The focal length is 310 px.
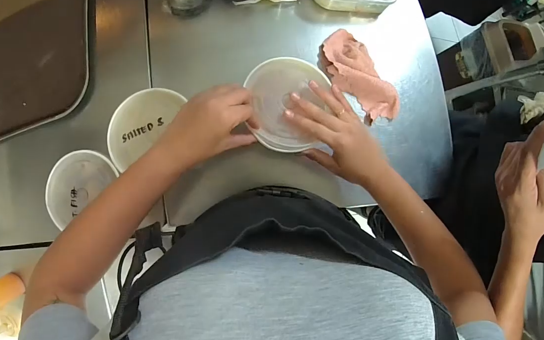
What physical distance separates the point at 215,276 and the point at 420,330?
138 millimetres

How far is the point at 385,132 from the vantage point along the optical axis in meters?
0.533

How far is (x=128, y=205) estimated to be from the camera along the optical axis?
0.316 meters

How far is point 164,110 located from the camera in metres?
0.410

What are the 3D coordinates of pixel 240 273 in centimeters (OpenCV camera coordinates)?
(-2.0, 6.7, 19.2)

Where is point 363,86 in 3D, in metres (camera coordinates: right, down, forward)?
(0.159, -0.146, 0.498)

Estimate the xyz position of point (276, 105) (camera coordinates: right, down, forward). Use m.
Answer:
(0.008, -0.090, 0.421)

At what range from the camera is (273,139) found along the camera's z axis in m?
0.420

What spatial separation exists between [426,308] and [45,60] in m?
0.687

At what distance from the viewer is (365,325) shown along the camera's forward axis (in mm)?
160

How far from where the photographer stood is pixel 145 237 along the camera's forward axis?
0.202 metres

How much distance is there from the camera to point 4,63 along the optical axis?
17.21 inches

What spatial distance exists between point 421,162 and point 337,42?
0.268 m

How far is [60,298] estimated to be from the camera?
23.3cm

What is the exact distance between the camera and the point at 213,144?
0.357 meters
